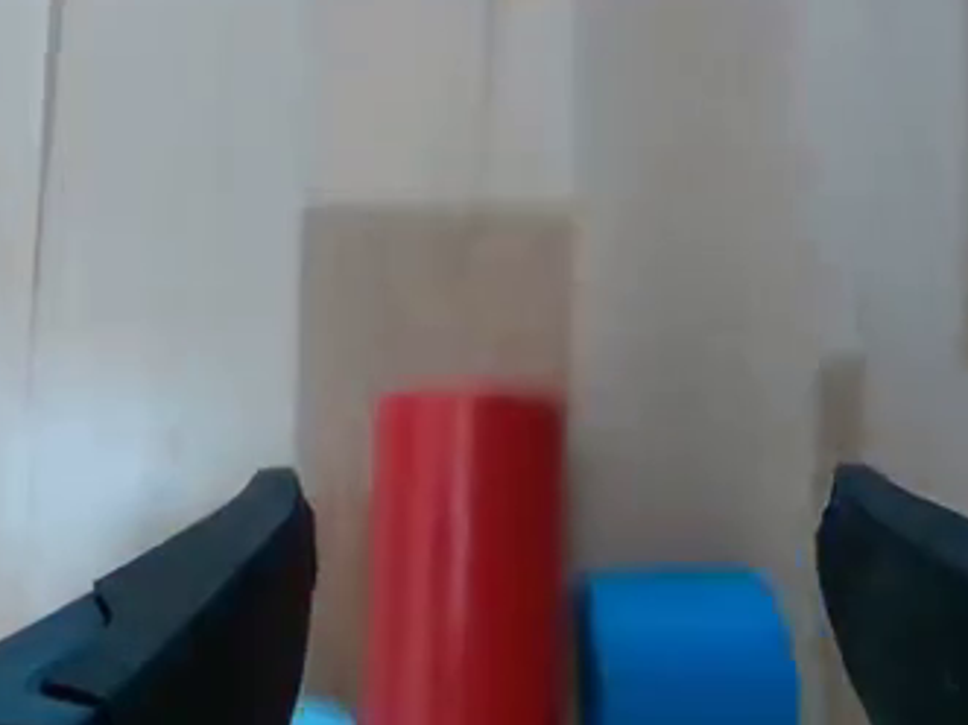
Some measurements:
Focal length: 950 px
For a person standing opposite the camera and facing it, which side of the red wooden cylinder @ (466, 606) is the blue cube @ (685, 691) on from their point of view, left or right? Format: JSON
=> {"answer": "left"}
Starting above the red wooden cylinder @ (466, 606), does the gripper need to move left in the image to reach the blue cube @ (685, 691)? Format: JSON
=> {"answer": "no"}
